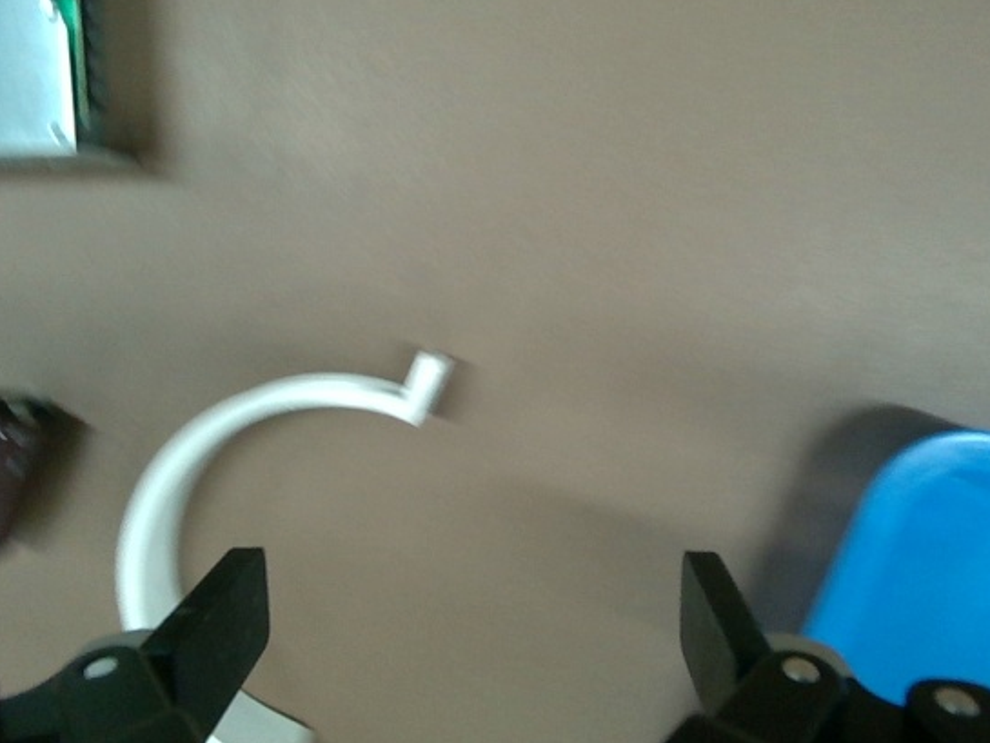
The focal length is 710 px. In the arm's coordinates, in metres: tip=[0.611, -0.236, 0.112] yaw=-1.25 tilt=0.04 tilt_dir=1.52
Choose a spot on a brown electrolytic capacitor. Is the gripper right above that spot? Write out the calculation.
Brown electrolytic capacitor: pixel (9, 436)
Where the gripper would land: (504, 455)
Gap right in the image ≈ -0.189 m
Gap up in the image ≈ 0.014 m
Image right, in the arm's axes = (cos(yaw), sin(yaw)) = (cos(-1.25), sin(-1.25)) = (0.315, -0.949)
Image up, in the arm's axes = (-sin(yaw), cos(yaw)) = (0.949, 0.315)
Move = gap right × image right + gap up × image up = -0.189 × (0.315, -0.949) + 0.014 × (0.949, 0.315) = (-0.046, 0.184) m
Goal = tip + move = (0.611, -0.236) + (-0.046, 0.184) = (0.565, -0.052) m
Length of the move = √((-0.046)² + 0.184²) = 0.190 m
Lined up (within 0.02 m)? 0.190 ≥ 0.02, so no
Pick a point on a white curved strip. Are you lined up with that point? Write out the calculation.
White curved strip: pixel (151, 594)
Where the gripper would land: (504, 455)
Gap right in the image ≈ -0.142 m
Gap up in the image ≈ -0.052 m
Image right, in the arm's axes = (cos(yaw), sin(yaw)) = (cos(-1.25), sin(-1.25)) = (0.315, -0.949)
Image up, in the arm's axes = (-sin(yaw), cos(yaw)) = (0.949, 0.315)
Move = gap right × image right + gap up × image up = -0.142 × (0.315, -0.949) + (-0.052) × (0.949, 0.315) = (-0.094, 0.118) m
Goal = tip + move = (0.611, -0.236) + (-0.094, 0.118) = (0.517, -0.118) m
Length of the move = √((-0.094)² + 0.118²) = 0.151 m
Lined up (within 0.02 m)? 0.151 ≥ 0.02, so no
